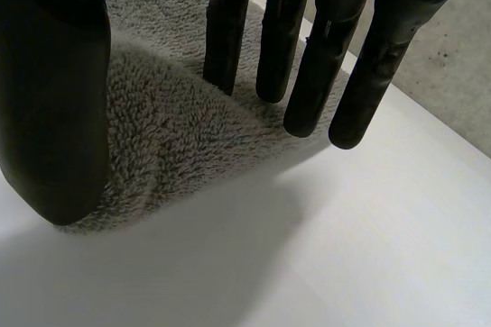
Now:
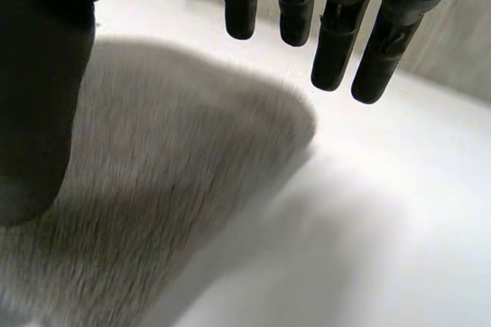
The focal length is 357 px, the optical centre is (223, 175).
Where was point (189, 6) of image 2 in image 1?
out of view
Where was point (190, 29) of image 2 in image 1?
out of view
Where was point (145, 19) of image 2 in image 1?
out of view
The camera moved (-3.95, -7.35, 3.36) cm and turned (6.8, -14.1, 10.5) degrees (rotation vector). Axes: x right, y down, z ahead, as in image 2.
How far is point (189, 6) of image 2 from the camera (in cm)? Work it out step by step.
Match in image 1: out of view, so can't triangulate
Estimated depth ≈ 76.2 cm
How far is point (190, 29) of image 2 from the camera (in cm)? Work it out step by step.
Match in image 1: out of view, so can't triangulate
Estimated depth ≈ 61.8 cm
